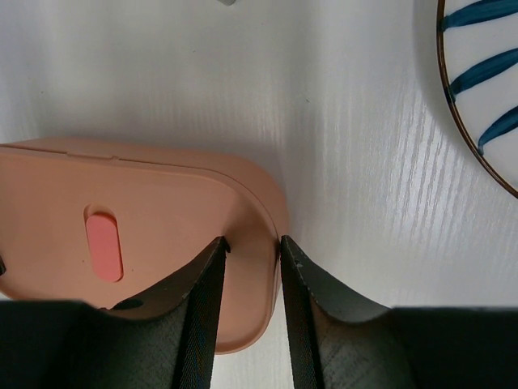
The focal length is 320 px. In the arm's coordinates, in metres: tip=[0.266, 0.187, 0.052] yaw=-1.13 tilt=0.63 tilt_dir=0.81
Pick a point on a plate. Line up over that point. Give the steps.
Plate: at (477, 32)
Spot straight below the gripper: (251, 240)
Error right in the picture ≈ 0.089 m
Error up in the picture ≈ 0.091 m
Picture right, in the arm's axes = (cos(yaw), sin(yaw)) = (cos(-1.13), sin(-1.13)) = (0.427, -0.904)
Picture up, in the arm's axes = (-sin(yaw), cos(yaw)) = (0.904, 0.427)
Move = error right × picture right + error up × picture up = 0.089 × (0.427, -0.904) + 0.091 × (0.904, 0.427) = (0.120, -0.042) m
Goal = tip + move = (0.266, 0.187) + (0.120, -0.042) = (0.386, 0.145) m
Length of the move = √(0.120² + (-0.042)²) = 0.127 m
Lined up before moving (within 0.02 m)? 0.127 ≥ 0.02, so no
